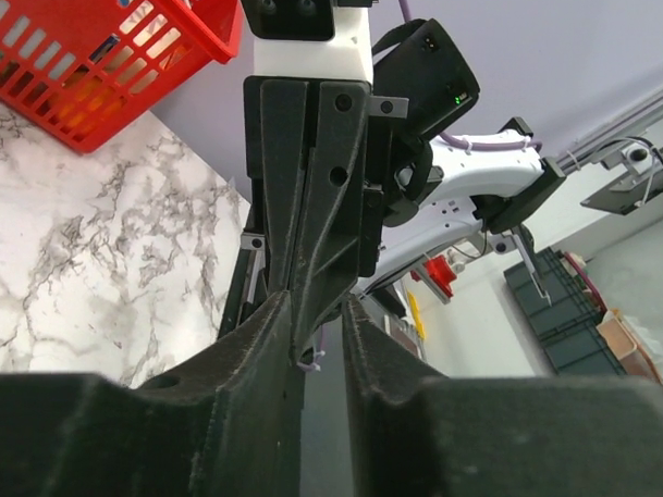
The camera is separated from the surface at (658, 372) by 6.8 feet.
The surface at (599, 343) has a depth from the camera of 7.3 feet.
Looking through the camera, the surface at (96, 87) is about 1.5 feet away.
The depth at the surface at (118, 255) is 1.6 feet.
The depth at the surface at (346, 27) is 0.7 feet.
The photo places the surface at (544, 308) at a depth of 8.4 feet.
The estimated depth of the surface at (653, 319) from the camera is 7.8 feet.
